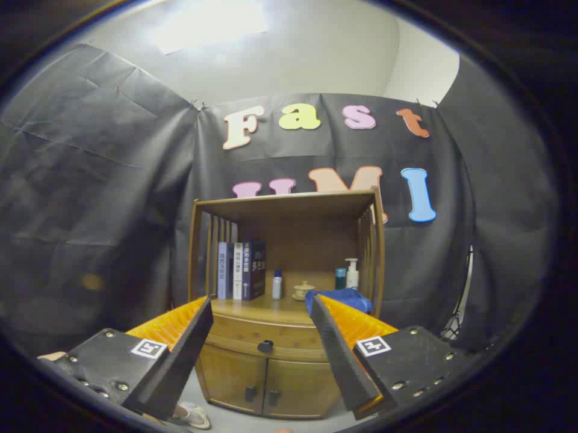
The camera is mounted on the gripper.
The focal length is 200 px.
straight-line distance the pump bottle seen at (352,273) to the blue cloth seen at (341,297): 16 centimetres.
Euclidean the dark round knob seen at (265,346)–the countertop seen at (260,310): 17 centimetres.
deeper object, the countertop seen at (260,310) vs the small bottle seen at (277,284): The small bottle.
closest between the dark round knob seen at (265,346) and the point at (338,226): The dark round knob seen at (265,346).
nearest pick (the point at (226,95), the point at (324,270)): The point at (324,270).
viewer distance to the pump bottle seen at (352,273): 67 centimetres.
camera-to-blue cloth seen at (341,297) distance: 53 centimetres.
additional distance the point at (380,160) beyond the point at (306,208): 26 centimetres.
